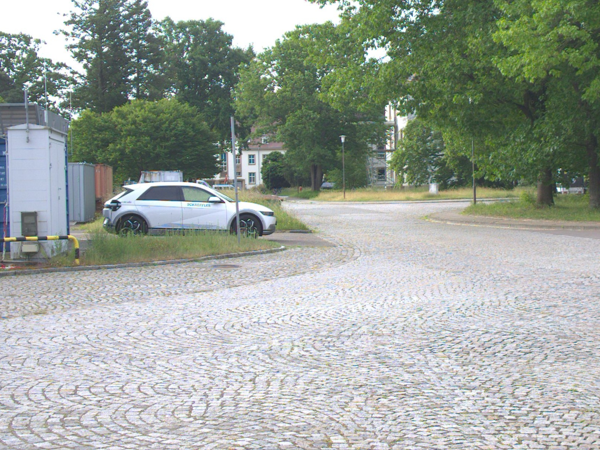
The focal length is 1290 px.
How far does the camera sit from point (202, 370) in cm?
1079

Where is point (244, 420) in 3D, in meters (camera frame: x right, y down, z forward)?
(-0.36, 1.27, 8.42)

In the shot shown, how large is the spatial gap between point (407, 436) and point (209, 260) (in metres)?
18.9

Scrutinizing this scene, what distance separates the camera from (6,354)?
11962mm

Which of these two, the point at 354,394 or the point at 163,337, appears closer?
the point at 354,394

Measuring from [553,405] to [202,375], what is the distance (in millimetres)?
2999

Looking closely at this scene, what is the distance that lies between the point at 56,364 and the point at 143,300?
814 centimetres

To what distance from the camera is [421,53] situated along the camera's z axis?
4837 cm

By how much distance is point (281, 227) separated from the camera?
3417 cm

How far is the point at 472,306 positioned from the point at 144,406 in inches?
282

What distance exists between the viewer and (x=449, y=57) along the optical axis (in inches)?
1757

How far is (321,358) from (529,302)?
5087 mm

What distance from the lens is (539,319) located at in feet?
46.8

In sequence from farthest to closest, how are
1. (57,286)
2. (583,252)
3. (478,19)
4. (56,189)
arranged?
(478,19) > (583,252) > (56,189) > (57,286)

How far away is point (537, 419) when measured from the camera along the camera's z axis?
8697mm

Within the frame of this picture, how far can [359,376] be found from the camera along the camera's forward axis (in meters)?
10.5

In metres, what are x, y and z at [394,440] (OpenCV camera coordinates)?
(0.58, 1.31, 7.87)

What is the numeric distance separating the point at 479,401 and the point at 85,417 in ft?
9.21

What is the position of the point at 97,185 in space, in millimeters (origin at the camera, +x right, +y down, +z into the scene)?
(-8152, -1564, 51952)

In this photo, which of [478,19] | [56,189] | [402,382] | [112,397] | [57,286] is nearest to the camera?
[112,397]

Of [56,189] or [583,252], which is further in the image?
[583,252]

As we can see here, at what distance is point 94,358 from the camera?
1166cm

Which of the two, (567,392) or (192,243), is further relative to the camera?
(192,243)
